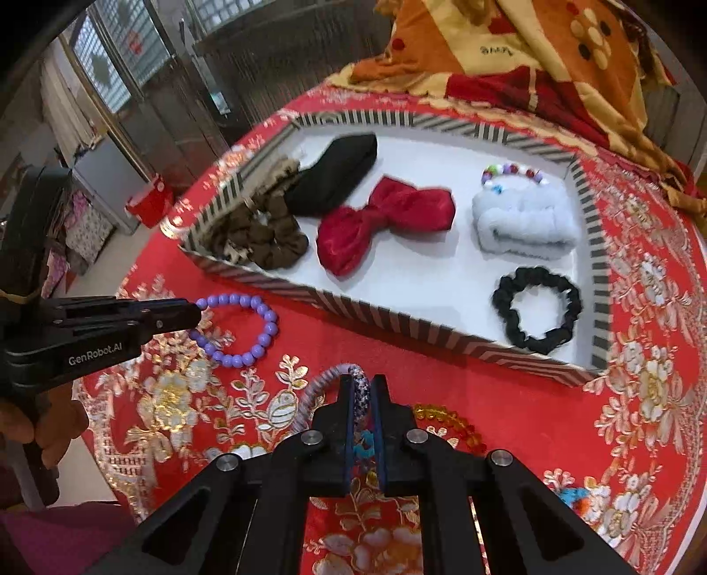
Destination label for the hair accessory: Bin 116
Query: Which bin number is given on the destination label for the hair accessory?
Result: The label gives bin number 116.
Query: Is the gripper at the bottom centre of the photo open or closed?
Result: The gripper is almost fully closed.
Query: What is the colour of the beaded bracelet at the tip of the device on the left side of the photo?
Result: Purple
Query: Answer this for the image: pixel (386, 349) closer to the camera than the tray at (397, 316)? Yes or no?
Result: no
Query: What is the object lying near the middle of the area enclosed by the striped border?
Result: It is a dark red fabric bow.
